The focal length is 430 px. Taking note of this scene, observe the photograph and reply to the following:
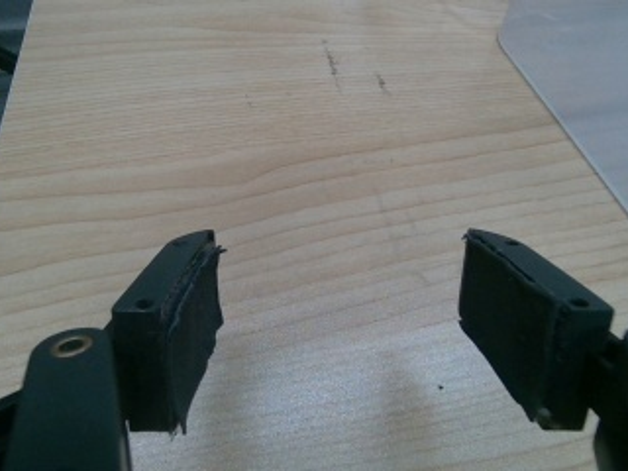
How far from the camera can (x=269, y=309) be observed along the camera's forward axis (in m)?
0.139

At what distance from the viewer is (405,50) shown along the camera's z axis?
224 millimetres

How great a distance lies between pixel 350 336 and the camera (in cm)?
13.5

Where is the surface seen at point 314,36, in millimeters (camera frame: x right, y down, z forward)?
(0, -107, 228)

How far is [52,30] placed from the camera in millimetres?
220

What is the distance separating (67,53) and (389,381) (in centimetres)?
21.6

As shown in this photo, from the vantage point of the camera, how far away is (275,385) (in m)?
0.126

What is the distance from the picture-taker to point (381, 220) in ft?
0.530

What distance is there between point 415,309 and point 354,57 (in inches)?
5.45

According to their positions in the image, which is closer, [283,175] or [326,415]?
[326,415]

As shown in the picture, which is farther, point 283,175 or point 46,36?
point 46,36

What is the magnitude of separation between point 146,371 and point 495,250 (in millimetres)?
70

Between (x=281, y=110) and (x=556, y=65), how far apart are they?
14.2 cm

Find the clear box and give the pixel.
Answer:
[627,108]

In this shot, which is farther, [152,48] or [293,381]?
[152,48]

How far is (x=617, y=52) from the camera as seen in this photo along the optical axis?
227 mm

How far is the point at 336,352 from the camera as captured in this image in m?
0.132

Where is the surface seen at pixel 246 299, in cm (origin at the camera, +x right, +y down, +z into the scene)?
(-2.3, 2.1, 14.1)
